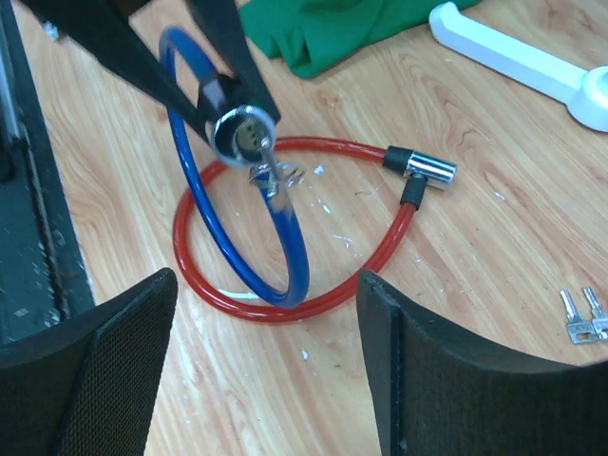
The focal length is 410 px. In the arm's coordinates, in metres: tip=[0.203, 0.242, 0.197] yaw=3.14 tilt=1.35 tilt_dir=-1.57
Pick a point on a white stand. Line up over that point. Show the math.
White stand: at (604, 94)
Spot straight below the gripper: (284, 362)
Gap right in the image: about 0.286 m
Gap up in the image: about 0.217 m
Image right, in the arm's axes = (cos(yaw), sin(yaw)) = (cos(3.14), sin(3.14)) = (-1.000, 0.002)
Image up, in the arm's axes = (-sin(yaw), cos(yaw)) = (-0.002, -1.000)
Move = gap right * image right + gap up * image up = 0.286 * (-1.000, 0.002) + 0.217 * (-0.002, -1.000) = (-0.286, -0.216) m
Target = tip + move = (0.203, 0.242) + (-0.286, -0.216) = (-0.083, 0.026) m
Distance to move = sqrt((-0.286)^2 + (-0.216)^2) = 0.358 m
Lined up to begin with (within 0.02 m)? 0.358 >= 0.02, so no
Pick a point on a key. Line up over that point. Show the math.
Key: at (607, 328)
Spot straight below the gripper: (284, 362)
Gap right in the image: about 0.240 m
Gap up in the image: about 0.020 m
Image right, in the arm's axes = (cos(yaw), sin(yaw)) = (cos(3.14), sin(3.14)) = (-1.000, 0.002)
Image up, in the arm's axes = (-sin(yaw), cos(yaw)) = (-0.002, -1.000)
Move = gap right * image right + gap up * image up = 0.240 * (-1.000, 0.002) + 0.020 * (-0.002, -1.000) = (-0.240, -0.020) m
Target = tip + move = (0.203, 0.242) + (-0.240, -0.020) = (-0.037, 0.222) m
Distance to move = sqrt((-0.240)^2 + (-0.020)^2) = 0.241 m
Lined up to begin with (within 0.02 m)? 0.241 >= 0.02, so no
